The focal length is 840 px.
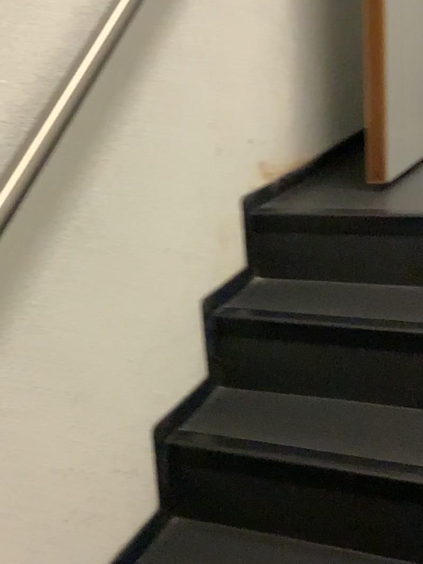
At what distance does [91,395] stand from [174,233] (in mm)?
423

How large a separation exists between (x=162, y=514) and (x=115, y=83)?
840mm

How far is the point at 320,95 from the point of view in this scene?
2331mm

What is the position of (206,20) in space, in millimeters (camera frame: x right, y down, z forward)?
(-11, -561, 1799)

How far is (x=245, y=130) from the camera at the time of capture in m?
2.02

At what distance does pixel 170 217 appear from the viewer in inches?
67.0

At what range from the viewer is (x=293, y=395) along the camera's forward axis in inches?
71.4

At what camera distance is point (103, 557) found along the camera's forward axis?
1.48 m

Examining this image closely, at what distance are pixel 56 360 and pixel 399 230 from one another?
915 millimetres

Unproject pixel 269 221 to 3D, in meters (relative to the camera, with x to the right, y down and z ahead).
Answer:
(0.14, -0.14, 2.00)

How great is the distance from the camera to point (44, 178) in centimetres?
136

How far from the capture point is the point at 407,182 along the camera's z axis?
2230 mm

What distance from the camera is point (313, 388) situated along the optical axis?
180cm

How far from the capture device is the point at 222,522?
1.66m

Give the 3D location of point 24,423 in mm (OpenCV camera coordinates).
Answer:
(-279, 211, 1258)
